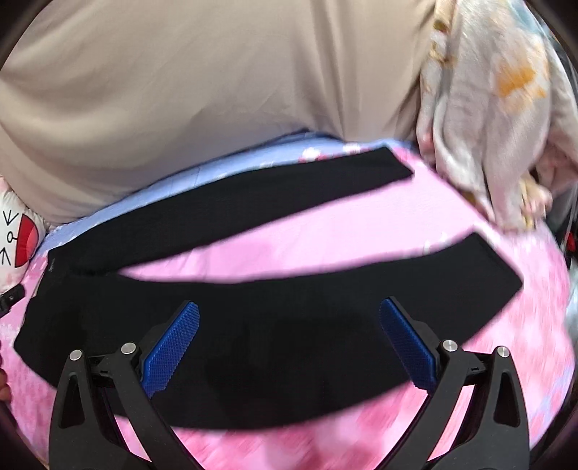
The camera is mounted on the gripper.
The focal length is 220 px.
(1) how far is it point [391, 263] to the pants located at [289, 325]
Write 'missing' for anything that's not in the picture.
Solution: As the crow flies, point [391, 263] to the pants located at [289, 325] is 12.7 centimetres.
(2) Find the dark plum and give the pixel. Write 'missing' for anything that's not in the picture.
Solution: missing
